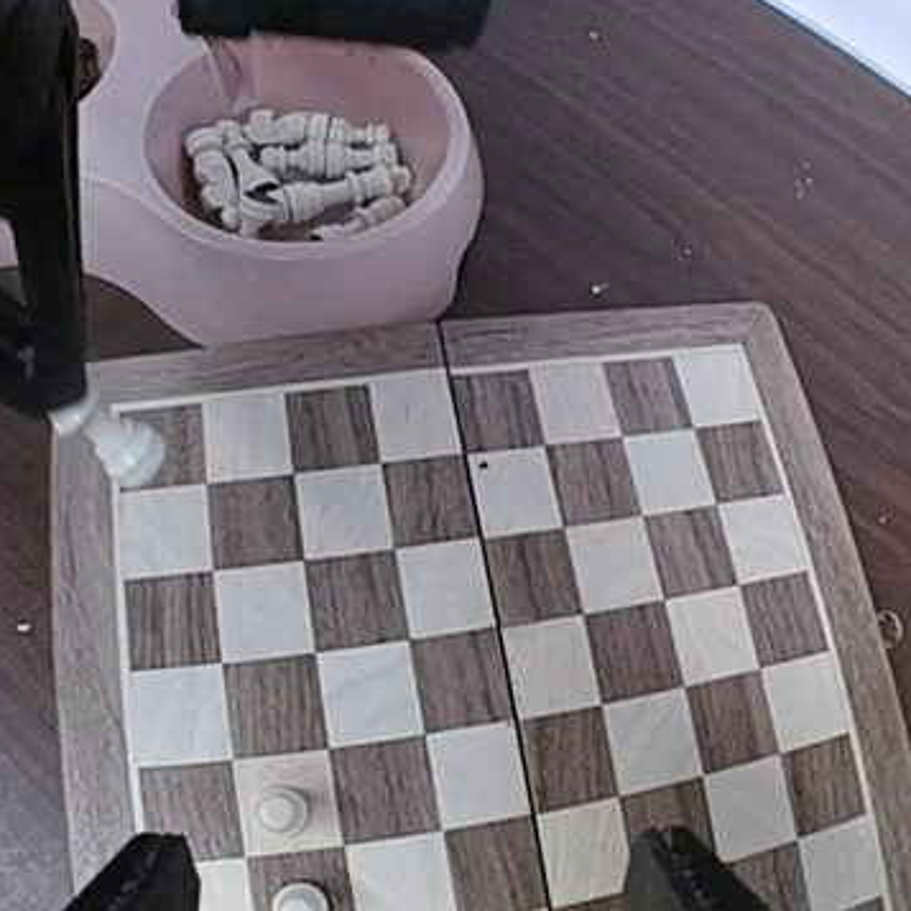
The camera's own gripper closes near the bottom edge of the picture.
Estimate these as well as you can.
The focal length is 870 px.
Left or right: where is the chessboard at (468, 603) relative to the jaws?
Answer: right
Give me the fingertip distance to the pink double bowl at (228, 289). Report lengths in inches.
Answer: 9.8 in
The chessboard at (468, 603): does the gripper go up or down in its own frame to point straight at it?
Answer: down
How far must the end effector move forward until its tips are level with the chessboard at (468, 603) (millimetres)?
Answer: 165 mm
